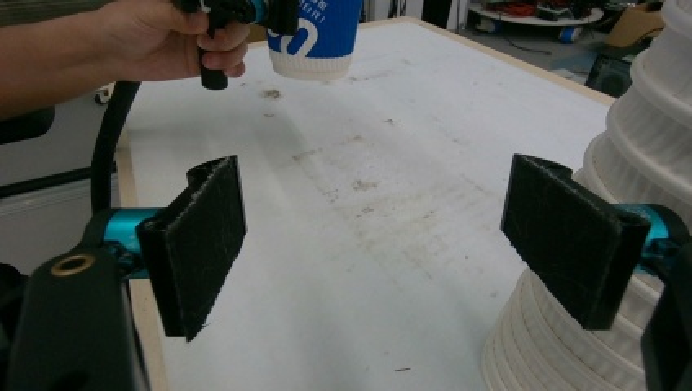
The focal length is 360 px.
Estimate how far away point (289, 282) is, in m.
0.23
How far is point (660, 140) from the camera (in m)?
0.09
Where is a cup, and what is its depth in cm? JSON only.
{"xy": [310, 52], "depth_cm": 23.3}
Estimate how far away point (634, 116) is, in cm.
9.4
